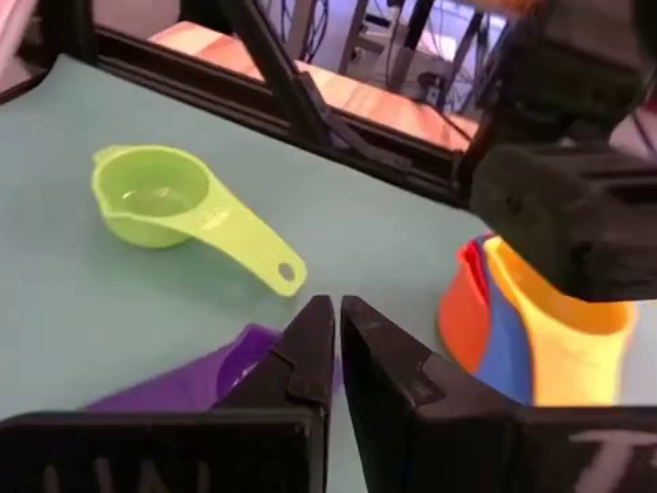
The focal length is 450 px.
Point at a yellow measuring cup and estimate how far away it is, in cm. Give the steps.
Pixel: (166, 204)
Endpoints: (93, 175), (282, 240)
Span in pixels = sqrt((282 - 93)^2 + (240 - 175)^2) = 200 px
Real span: about 11.2 cm
Distance = focal length * real span / span in pixels = 450 * 11.2 / 200 = 25.2 cm
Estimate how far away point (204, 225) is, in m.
0.244
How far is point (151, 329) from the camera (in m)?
0.224
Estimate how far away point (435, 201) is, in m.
0.347
